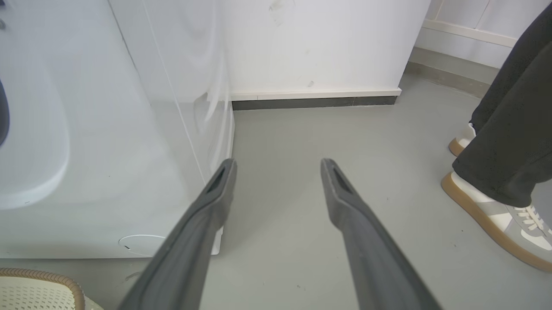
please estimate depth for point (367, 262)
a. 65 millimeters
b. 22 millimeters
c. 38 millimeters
a. 65 millimeters
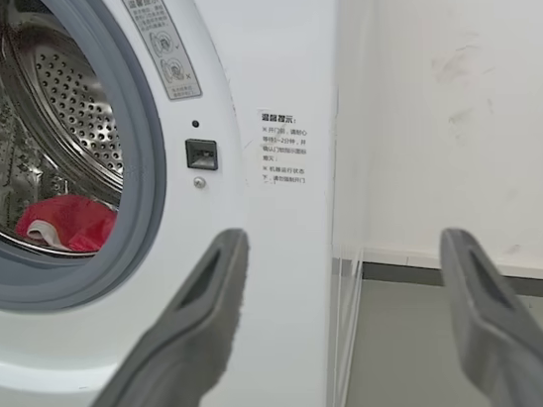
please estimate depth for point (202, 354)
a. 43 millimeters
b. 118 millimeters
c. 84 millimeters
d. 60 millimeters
c. 84 millimeters
